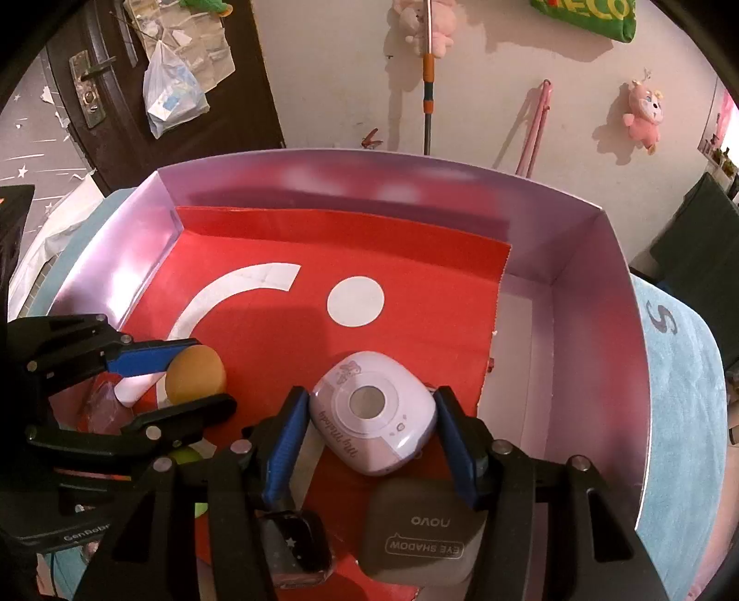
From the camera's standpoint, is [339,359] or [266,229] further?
[266,229]

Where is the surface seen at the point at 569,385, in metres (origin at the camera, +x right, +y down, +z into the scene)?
(0.094, 0.031, 0.107)

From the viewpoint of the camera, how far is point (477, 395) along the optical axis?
0.123m

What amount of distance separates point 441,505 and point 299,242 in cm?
16.8

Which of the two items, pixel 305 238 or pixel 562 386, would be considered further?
pixel 305 238

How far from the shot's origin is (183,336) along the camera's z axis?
157 mm

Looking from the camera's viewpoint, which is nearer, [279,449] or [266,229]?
[279,449]

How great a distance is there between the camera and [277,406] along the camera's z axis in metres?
0.133

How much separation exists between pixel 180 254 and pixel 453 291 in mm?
214

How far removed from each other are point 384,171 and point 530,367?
0.127m

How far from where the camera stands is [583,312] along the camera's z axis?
109mm

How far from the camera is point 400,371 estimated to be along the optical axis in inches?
4.46

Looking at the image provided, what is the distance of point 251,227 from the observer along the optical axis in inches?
7.07

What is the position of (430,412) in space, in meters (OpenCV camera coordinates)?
(0.023, 0.035, 0.103)

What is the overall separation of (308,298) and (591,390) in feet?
0.501

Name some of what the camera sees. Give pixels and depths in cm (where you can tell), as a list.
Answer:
- lilac case [373, 412]: 10.2 cm
- red sheet [259, 324]: 15.7 cm
- blue cloth [684, 398]
- box [596, 324]: 9.5 cm

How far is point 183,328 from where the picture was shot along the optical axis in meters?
0.160

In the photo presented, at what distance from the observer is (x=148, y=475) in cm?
5.3
